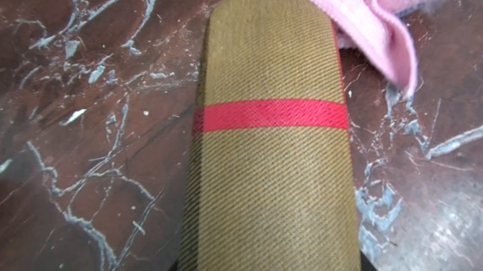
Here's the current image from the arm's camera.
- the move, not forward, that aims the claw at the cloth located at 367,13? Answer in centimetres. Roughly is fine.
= right 5; up 8
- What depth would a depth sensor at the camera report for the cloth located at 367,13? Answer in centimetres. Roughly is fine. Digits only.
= 11
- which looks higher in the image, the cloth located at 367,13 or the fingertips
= the cloth located at 367,13
